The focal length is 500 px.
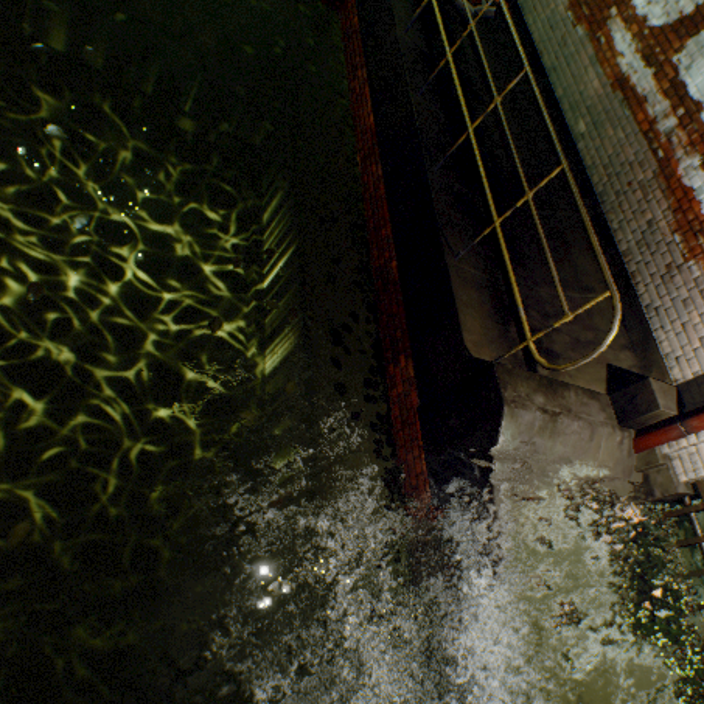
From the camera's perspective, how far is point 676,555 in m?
4.71

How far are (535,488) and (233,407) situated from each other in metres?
5.26

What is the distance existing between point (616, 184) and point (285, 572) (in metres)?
6.41

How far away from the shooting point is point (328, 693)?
5.32 metres

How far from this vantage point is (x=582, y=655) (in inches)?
148

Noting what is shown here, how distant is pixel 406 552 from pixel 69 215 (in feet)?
25.1

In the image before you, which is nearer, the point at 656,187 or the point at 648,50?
the point at 656,187

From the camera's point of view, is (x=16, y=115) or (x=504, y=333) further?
(x=16, y=115)

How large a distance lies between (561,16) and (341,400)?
656cm

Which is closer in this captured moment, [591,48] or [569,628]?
[569,628]

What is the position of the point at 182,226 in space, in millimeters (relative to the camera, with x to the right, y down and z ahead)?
(-3020, -2240, 9620)

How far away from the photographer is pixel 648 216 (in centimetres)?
550

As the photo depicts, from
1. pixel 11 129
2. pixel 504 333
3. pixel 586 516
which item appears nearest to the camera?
pixel 586 516

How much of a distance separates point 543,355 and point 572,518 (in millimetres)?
1576

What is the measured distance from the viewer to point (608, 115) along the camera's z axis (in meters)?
6.29

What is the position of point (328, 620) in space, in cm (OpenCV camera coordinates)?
(-25, 313, 562)

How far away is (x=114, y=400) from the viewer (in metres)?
7.61

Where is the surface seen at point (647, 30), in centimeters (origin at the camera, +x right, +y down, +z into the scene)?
(368, -397, 608)

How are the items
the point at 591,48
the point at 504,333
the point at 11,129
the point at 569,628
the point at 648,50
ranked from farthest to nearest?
1. the point at 11,129
2. the point at 591,48
3. the point at 648,50
4. the point at 504,333
5. the point at 569,628

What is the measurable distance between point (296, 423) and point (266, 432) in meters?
0.98

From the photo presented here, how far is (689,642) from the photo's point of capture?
437 centimetres

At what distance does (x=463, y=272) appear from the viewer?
4.86 meters

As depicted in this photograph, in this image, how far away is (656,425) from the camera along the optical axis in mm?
4627
